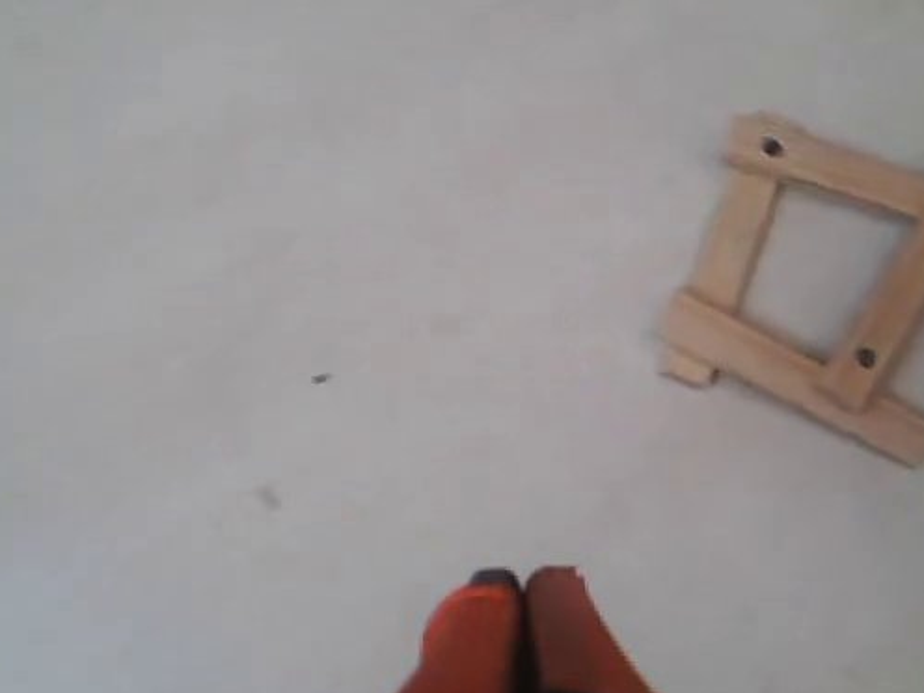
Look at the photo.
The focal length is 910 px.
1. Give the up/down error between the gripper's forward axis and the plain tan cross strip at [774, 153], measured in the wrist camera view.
Up: 34 mm.
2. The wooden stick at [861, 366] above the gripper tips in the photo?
Yes.
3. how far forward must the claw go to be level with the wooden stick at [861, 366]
208 mm.
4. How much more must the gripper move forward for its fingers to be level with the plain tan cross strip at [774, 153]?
258 mm.
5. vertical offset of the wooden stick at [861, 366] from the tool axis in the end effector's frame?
Down: 34 mm.
